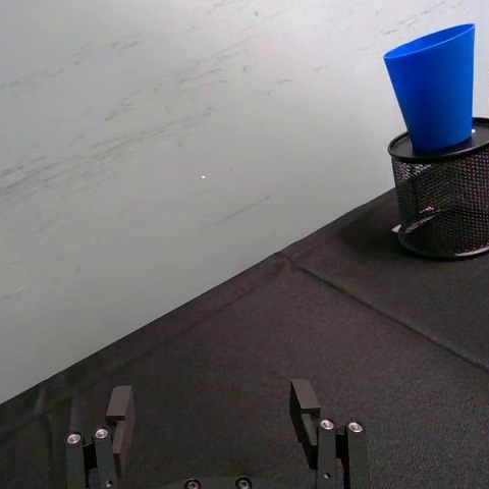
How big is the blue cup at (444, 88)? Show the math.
Physical size ≈ 9.5 cm
Opposite edges: (426, 35), (462, 140)
Size in the image = sqrt((462 - 426)^2 + (140 - 35)^2) = 111 px
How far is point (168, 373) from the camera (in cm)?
35.9
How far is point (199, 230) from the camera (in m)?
0.74
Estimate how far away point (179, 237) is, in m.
0.73
